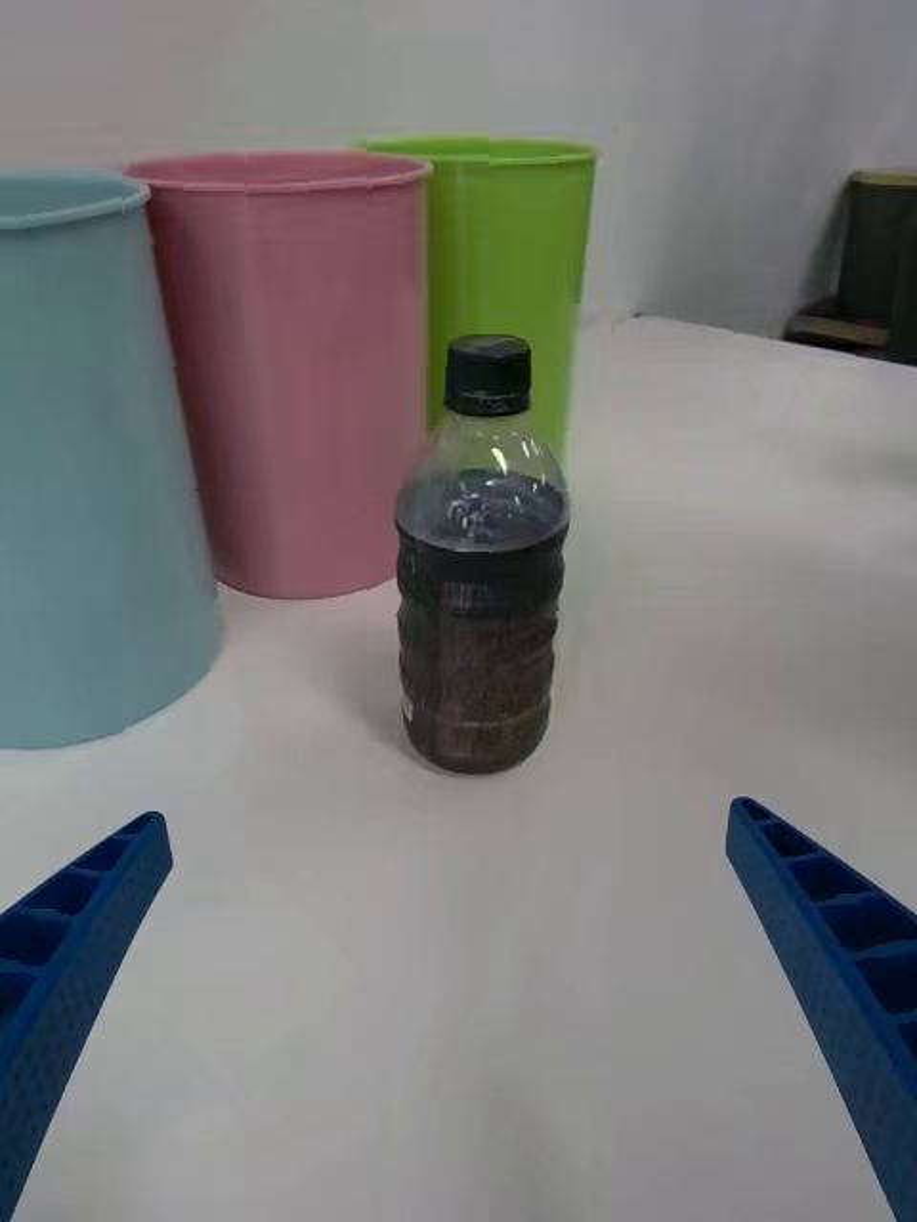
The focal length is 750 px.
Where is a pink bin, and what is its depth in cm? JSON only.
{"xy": [297, 325], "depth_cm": 35.4}
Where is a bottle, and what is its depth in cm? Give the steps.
Position in the image: (482, 537)
Opposite edges: (400, 554), (560, 554)
Size in pixels = 560 - 400 = 160 px
True size ~ 6.2 cm
Depth = focal length * true size / size in pixels = 750 * 6.2 / 160 = 29.1 cm
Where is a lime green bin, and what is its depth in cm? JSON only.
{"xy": [501, 235], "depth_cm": 44.0}
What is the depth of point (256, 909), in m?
0.283
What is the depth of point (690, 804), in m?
0.320
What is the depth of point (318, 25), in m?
0.516
